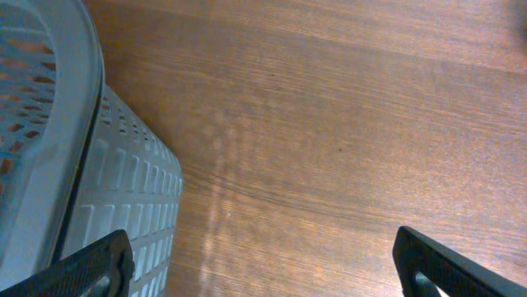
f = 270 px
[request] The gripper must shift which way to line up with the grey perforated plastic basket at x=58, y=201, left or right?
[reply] Left.
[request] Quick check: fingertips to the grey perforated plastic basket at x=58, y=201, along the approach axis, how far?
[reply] 2 cm.
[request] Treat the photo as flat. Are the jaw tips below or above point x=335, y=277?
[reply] Above.
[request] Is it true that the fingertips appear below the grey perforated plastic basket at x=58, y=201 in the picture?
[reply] Yes.
